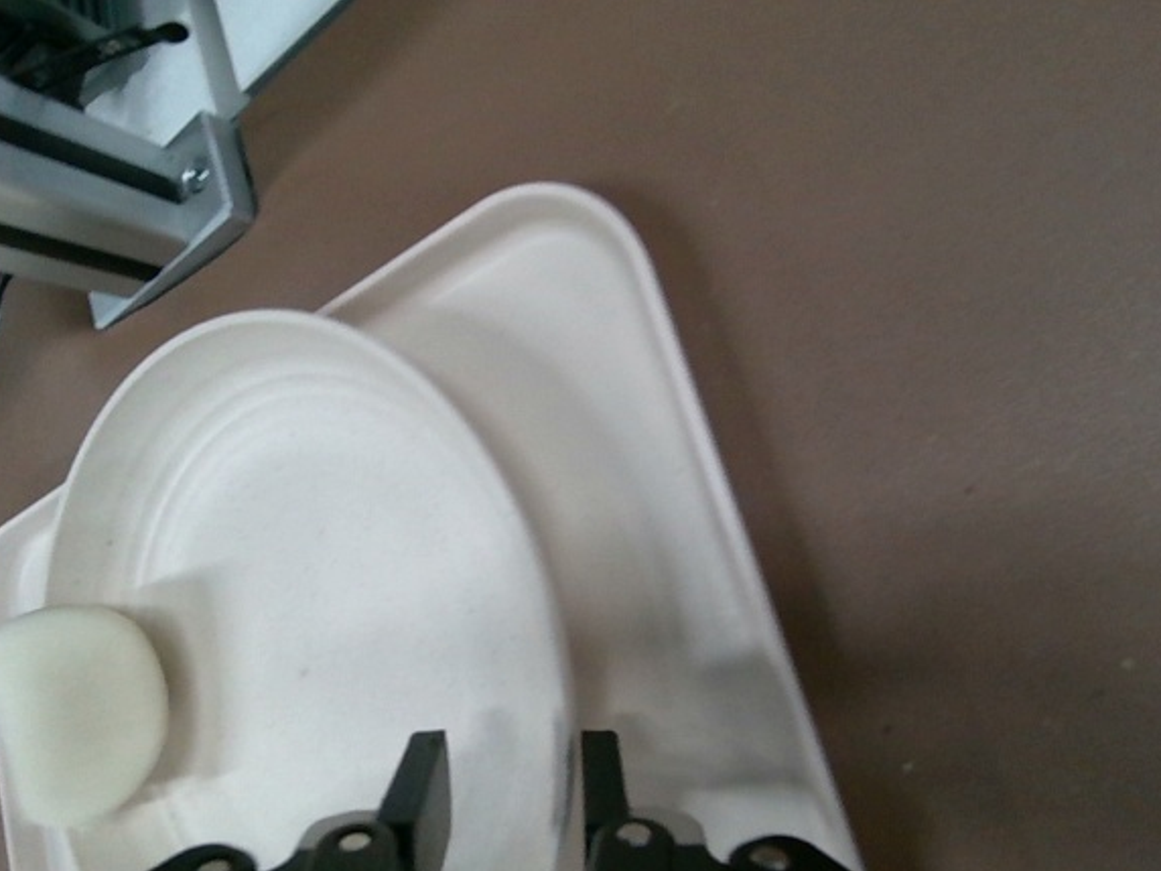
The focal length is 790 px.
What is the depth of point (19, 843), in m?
0.29
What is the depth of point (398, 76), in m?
0.23
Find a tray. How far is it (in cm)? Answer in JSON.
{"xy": [678, 587], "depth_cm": 17.5}
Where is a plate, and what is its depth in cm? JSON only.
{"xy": [317, 567], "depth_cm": 22.1}
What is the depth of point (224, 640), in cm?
23.8
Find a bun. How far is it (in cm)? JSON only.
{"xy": [74, 711], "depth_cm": 21.4}
